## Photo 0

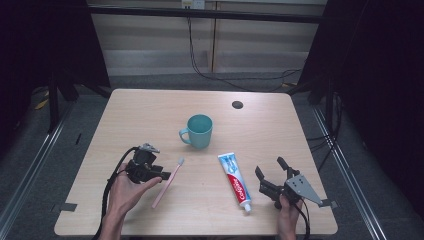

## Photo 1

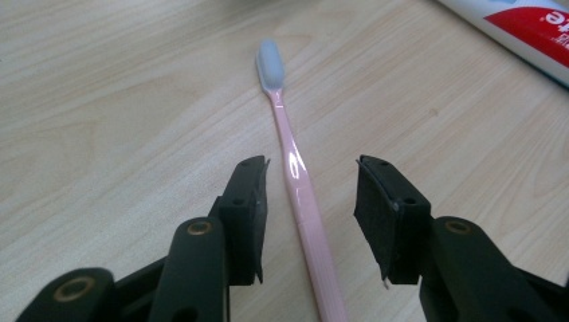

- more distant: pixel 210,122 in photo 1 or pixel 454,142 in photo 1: pixel 454,142 in photo 1
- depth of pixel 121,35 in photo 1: 16.3 cm
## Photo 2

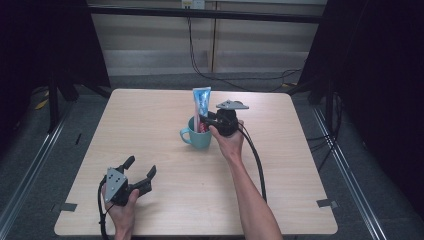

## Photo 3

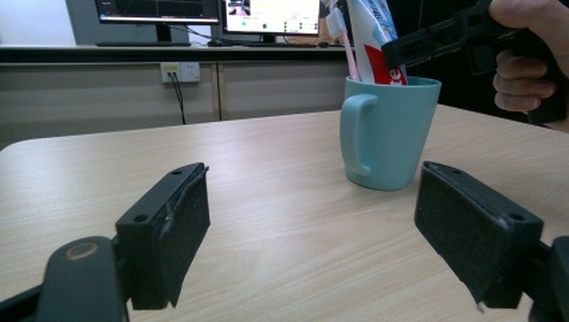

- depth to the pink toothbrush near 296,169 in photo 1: 15.8 cm
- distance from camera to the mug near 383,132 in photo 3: 25.5 cm
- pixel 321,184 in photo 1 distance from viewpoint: 16.0 cm
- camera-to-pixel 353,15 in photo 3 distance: 27.3 cm
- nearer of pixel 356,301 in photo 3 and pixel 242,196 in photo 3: pixel 356,301 in photo 3
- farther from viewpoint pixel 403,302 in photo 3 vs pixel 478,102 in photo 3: pixel 478,102 in photo 3
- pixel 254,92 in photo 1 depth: 16.8 cm
